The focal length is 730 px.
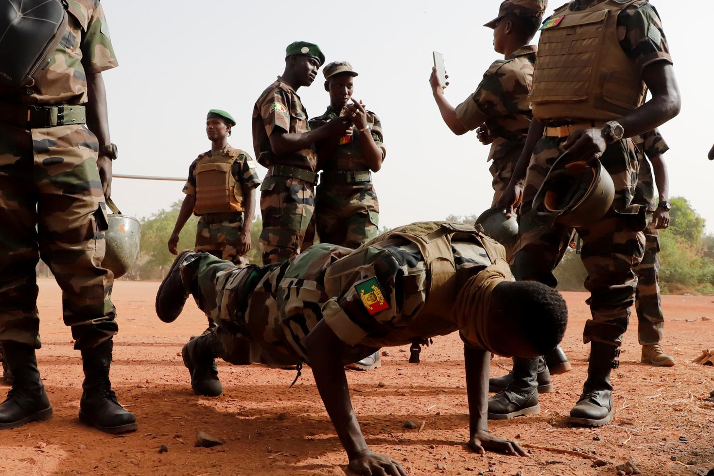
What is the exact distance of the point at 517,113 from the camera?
5141mm

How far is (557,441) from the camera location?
3.36 metres

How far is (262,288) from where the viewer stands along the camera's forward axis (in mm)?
3642

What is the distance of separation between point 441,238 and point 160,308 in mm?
2071

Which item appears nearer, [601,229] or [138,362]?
[601,229]

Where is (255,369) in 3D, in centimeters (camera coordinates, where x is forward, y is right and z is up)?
(539, -76, -99)

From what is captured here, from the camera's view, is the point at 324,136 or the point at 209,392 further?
the point at 324,136

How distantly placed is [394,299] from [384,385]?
2.17 m

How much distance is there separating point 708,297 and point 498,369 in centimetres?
1487

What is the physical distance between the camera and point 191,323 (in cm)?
985

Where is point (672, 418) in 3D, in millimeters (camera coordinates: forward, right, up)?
(3879, 1697, -975)

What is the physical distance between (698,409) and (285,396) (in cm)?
239

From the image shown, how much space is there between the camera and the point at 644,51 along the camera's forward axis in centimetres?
367

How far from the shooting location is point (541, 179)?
3968 millimetres

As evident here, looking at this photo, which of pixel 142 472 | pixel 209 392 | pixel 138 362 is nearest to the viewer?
pixel 142 472

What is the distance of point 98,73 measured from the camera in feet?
12.3

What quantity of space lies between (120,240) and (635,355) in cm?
489

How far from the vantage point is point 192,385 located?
14.4 ft

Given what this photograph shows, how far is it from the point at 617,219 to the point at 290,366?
1849 mm

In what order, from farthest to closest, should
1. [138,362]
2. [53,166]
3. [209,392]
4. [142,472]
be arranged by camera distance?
1. [138,362]
2. [209,392]
3. [53,166]
4. [142,472]

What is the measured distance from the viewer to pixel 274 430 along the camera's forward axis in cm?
351

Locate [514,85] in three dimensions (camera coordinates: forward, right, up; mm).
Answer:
(5069, 1081, 1043)

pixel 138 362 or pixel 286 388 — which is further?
pixel 138 362
